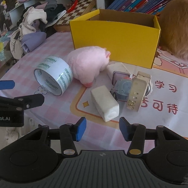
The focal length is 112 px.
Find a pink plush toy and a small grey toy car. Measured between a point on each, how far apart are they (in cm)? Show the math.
Pink plush toy: at (87, 63), depth ≈ 21.5 cm
Small grey toy car: at (123, 87), depth ≈ 17.6 cm
Offset across the image ≈ 7.9 cm
Depth offset = 21.5 - 17.6 = 3.9 cm
Distance = √(offset across the image² + depth offset²) = √(7.9² + 3.9²) = 8.8 cm
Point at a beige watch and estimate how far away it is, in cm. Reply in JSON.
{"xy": [139, 90], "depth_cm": 14.4}
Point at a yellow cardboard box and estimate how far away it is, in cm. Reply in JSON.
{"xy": [114, 38], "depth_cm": 25.1}
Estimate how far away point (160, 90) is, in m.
0.237
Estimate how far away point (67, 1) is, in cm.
67.9
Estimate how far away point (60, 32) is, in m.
0.512
